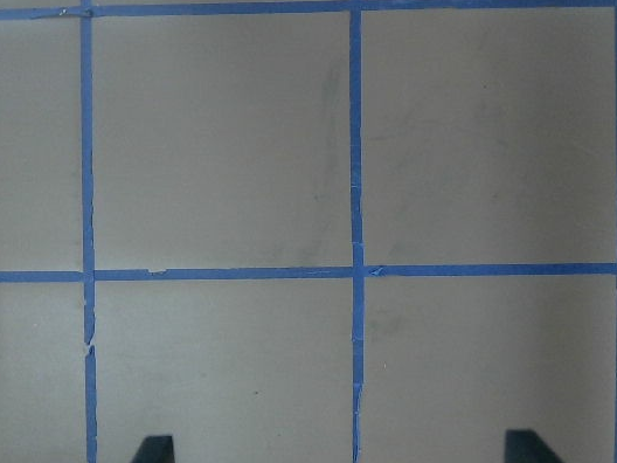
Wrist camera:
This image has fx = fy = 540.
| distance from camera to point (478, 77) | 487 millimeters |
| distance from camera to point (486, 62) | 488 millimeters |
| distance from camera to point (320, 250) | 485 millimeters |
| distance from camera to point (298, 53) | 486 millimeters |
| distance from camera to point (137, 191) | 484 millimeters |
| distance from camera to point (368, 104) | 487 millimeters |
